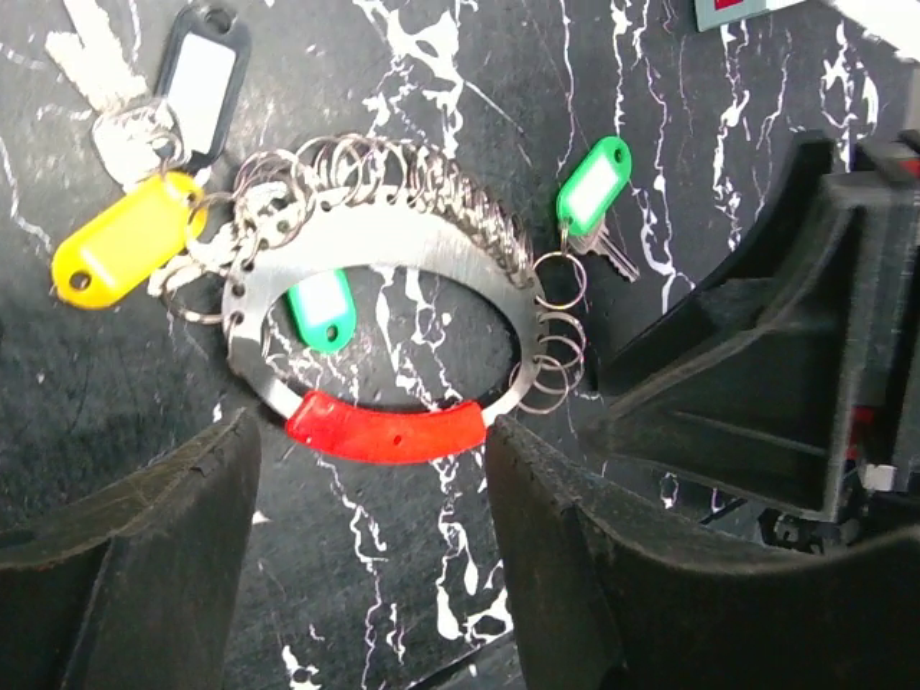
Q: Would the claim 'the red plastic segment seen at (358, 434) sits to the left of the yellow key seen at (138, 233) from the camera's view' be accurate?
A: No
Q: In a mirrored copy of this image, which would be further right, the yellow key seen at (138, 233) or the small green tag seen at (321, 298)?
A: The yellow key
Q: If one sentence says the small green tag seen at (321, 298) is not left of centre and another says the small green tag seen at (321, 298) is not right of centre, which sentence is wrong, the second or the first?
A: The first
